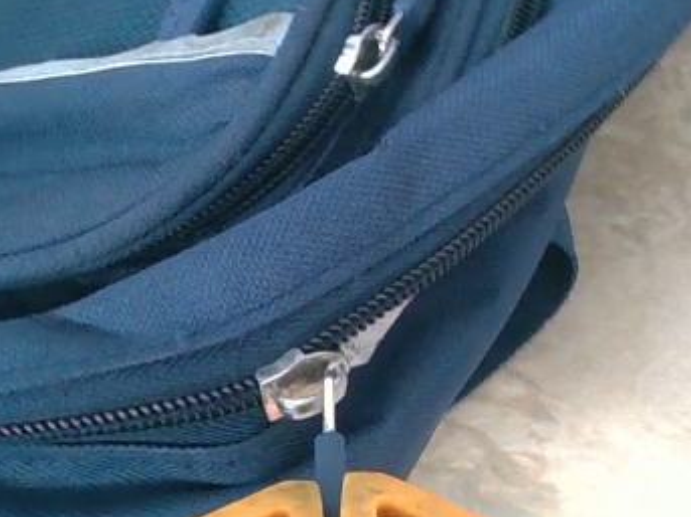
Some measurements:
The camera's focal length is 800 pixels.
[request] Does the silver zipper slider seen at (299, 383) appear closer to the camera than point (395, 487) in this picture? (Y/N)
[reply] N
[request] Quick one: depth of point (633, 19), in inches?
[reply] It's roughly 5.2 inches from the lens.
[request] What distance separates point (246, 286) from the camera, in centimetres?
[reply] 10.5 centimetres.
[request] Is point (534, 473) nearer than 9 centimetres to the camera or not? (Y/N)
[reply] N
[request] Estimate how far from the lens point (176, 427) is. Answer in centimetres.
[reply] The camera is 11.2 centimetres from point (176, 427).
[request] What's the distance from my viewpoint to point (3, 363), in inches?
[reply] Point (3, 363) sits about 4.2 inches away.
